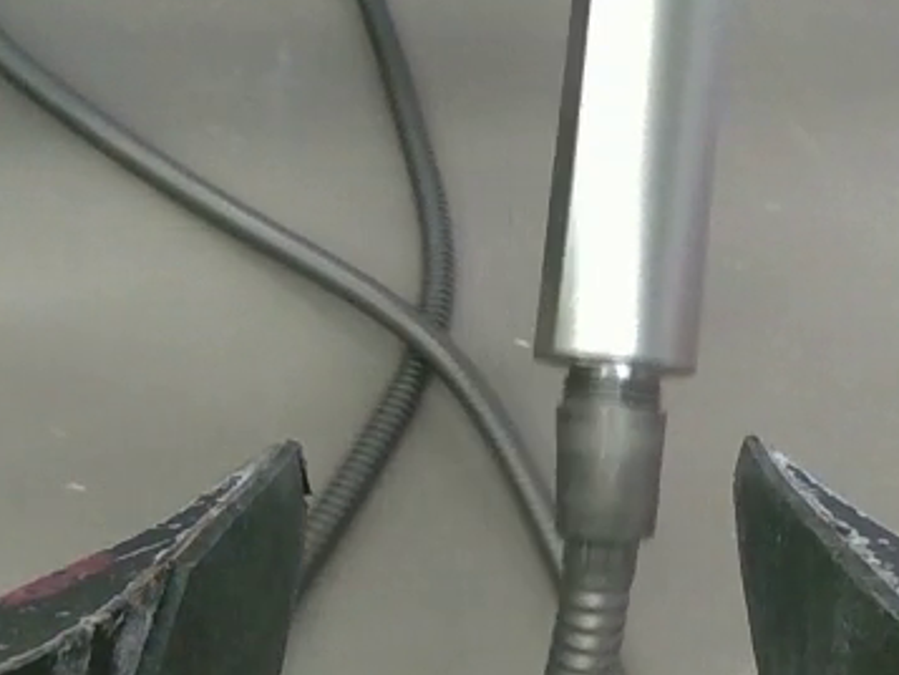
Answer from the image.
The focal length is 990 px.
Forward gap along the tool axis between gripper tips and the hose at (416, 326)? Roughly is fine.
18 centimeters
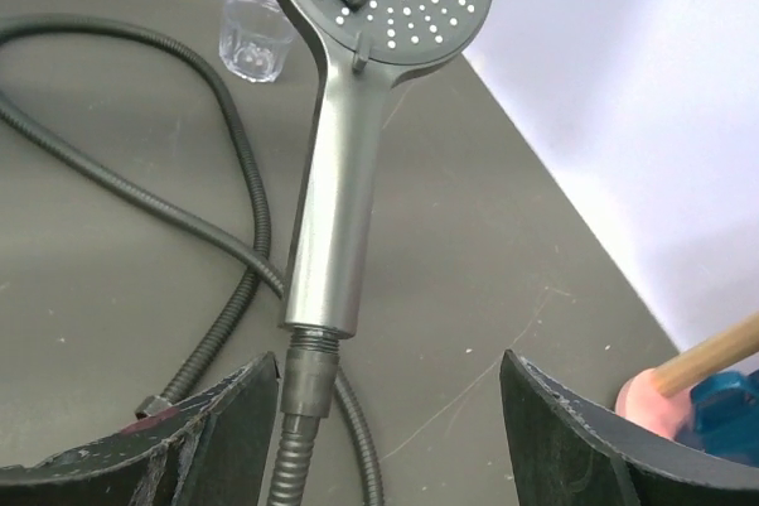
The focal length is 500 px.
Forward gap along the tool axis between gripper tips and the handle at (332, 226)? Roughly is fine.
8 centimeters
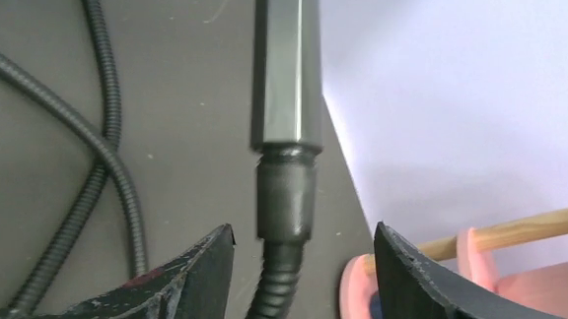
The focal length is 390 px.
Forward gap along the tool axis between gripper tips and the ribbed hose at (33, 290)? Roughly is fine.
2 centimeters
